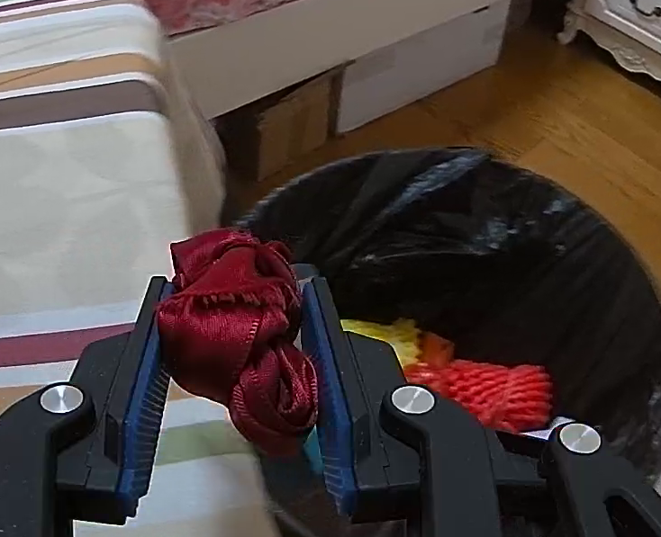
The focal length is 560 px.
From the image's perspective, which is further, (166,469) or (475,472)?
(166,469)

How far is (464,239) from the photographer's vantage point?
35.9 centimetres

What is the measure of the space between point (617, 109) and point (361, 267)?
144.6 centimetres

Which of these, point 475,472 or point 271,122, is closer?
point 475,472

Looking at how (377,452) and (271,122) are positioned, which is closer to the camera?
(377,452)

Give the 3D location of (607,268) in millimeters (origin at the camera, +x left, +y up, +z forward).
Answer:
(-178, -8, 326)

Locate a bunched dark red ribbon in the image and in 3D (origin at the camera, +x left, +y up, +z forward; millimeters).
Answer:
(244, 326), at (16, -11, 102)

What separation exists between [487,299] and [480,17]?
45.54 inches

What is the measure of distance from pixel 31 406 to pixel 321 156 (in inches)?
45.11

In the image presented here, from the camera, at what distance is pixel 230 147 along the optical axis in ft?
3.349

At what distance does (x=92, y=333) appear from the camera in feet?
0.584

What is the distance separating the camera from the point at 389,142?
1.239m

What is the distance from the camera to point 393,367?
96 mm

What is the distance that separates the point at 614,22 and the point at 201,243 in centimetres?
179.4

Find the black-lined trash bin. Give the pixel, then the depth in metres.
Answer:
(555, 245), 0.346 metres

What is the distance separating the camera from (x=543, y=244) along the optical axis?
13.77 inches

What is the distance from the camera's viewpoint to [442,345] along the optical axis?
0.390 m

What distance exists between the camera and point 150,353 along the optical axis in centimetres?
9.5

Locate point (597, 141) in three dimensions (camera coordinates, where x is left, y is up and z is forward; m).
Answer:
(-0.722, 0.299, 1.333)
